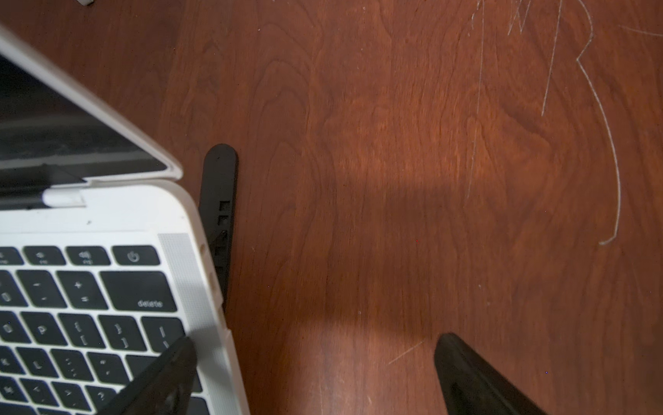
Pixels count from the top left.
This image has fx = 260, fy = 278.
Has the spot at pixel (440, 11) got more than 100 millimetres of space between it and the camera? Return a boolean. true
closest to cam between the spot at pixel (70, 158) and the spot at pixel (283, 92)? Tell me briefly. The spot at pixel (70, 158) is nearer the lens.
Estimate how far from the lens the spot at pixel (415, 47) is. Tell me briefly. Around 208 millimetres.
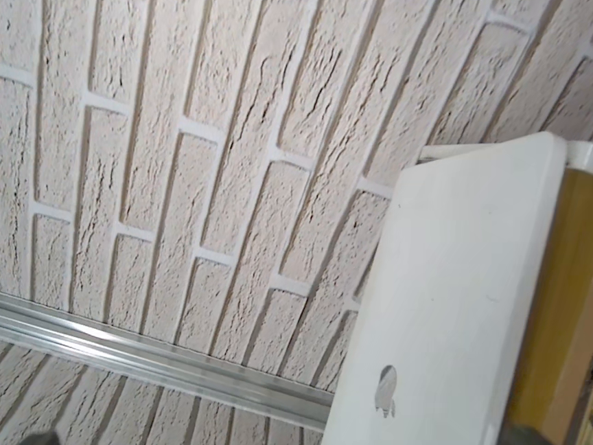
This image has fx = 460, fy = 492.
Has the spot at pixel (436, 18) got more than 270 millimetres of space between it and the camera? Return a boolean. true
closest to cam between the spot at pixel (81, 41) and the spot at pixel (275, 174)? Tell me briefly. The spot at pixel (81, 41) is nearer the lens.
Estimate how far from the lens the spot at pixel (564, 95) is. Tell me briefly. Around 428 millimetres.
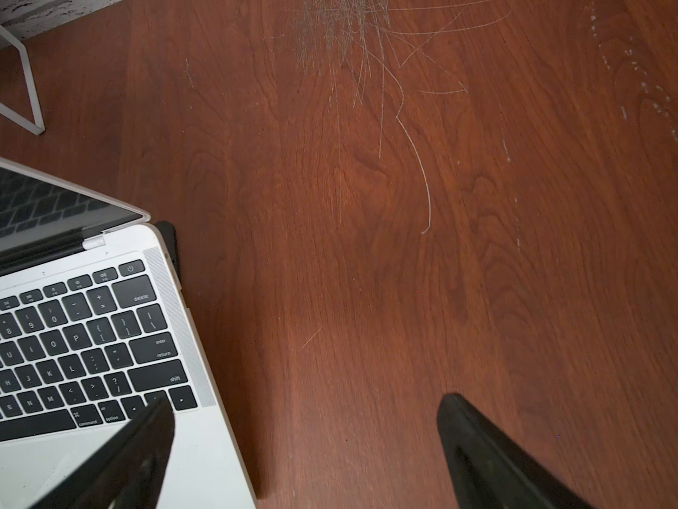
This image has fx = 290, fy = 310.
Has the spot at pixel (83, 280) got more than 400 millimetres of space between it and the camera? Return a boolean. false
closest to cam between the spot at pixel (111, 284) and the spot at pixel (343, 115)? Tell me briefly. The spot at pixel (111, 284) is nearer the lens.
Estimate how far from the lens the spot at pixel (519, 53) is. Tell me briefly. Around 294 millimetres.
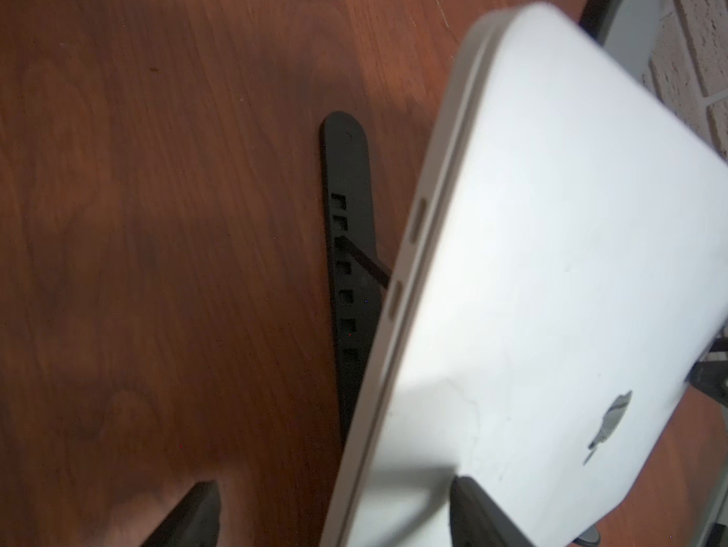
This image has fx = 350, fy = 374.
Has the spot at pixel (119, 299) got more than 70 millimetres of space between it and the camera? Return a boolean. true
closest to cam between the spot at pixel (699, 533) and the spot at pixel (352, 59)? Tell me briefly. The spot at pixel (352, 59) is nearer the lens.
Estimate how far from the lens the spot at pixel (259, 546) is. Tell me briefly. Around 134 millimetres.
